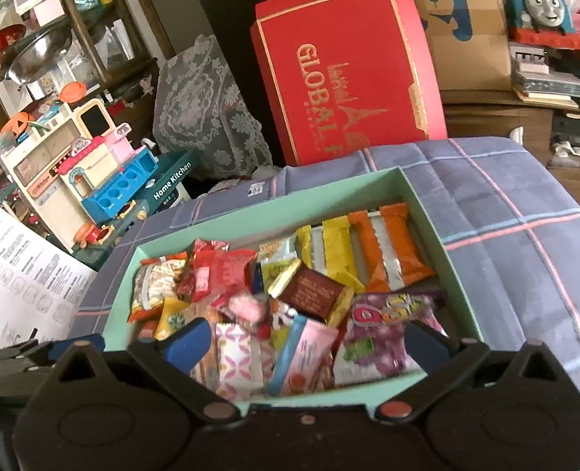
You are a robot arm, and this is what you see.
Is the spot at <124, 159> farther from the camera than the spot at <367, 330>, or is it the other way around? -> The spot at <124, 159>.
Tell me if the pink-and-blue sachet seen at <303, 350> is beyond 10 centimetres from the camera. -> Yes.
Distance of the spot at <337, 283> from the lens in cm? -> 28.1 centimetres.
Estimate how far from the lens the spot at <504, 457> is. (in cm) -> 3.1 centimetres.
